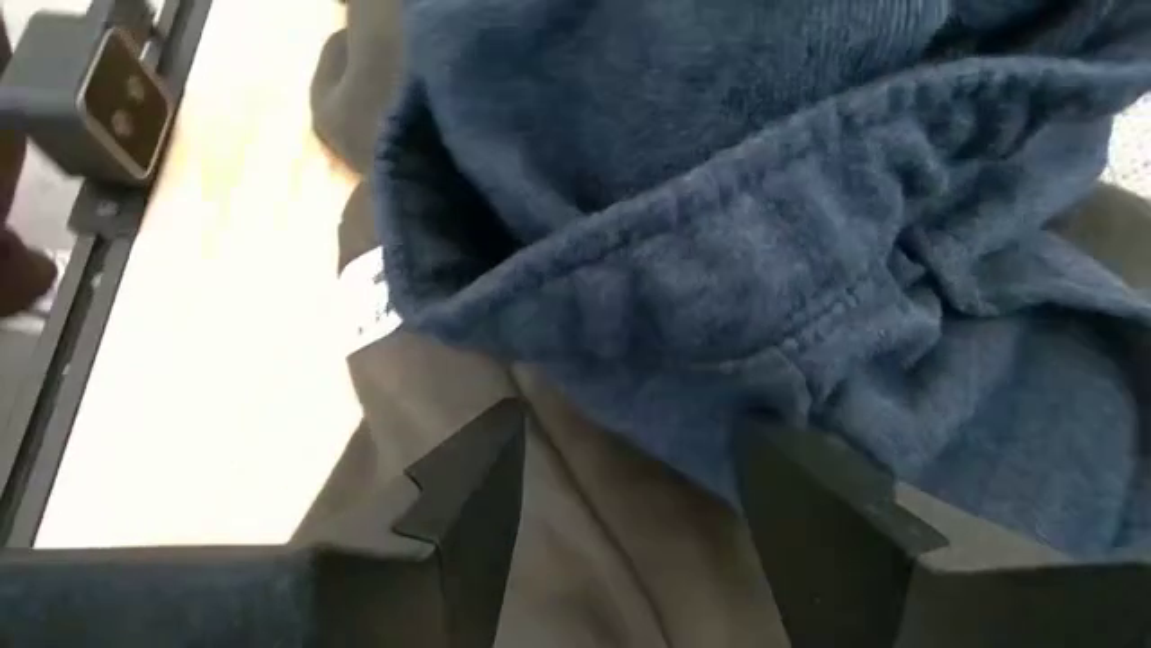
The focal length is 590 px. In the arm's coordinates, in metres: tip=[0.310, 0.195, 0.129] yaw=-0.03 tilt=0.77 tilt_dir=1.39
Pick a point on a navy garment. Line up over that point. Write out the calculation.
Navy garment: pixel (722, 195)
Going straight down, the gripper lands at: (633, 426)
Offset right in the picture ≈ 0.005 m
Offset up in the picture ≈ 0.026 m
Picture right, in the arm's axes = (cos(yaw), sin(yaw)) = (cos(-0.03), sin(-0.03)) = (1.000, -0.030)
Picture up, in the arm's axes = (-sin(yaw), cos(yaw)) = (0.030, 1.000)
Move = offset right × picture right + offset up × picture up = 0.005 × (1.000, -0.030) + 0.026 × (0.030, 1.000) = (0.006, 0.026) m
Goal = tip + move = (0.310, 0.195) + (0.006, 0.026) = (0.316, 0.221) m
Distance to move = √(0.006² + 0.026²) = 0.027 m
Already lined up (within 0.02 m)? 0.027 ≥ 0.02, so no
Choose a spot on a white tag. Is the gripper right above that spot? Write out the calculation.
White tag: pixel (373, 321)
Going straight down, the gripper lands at: (633, 426)
Offset right in the picture ≈ -0.062 m
Offset up in the picture ≈ 0.041 m
Picture right, in the arm's axes = (cos(yaw), sin(yaw)) = (cos(-0.03), sin(-0.03)) = (1.000, -0.030)
Picture up, in the arm's axes = (-sin(yaw), cos(yaw)) = (0.030, 1.000)
Move = offset right × picture right + offset up × picture up = -0.062 × (1.000, -0.030) + 0.041 × (0.030, 1.000) = (-0.061, 0.043) m
Goal = tip + move = (0.310, 0.195) + (-0.061, 0.043) = (0.249, 0.238) m
Distance to move = √((-0.061)² + 0.043²) = 0.075 m
Lined up (within 0.02 m)? 0.075 ≥ 0.02, so no
